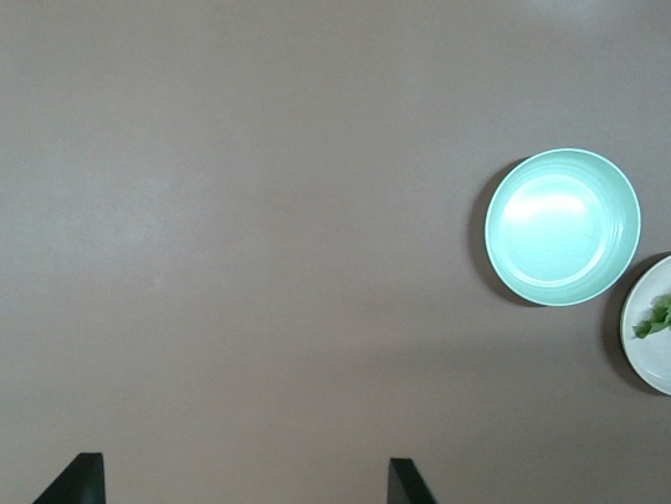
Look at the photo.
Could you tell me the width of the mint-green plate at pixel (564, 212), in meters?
0.196 m
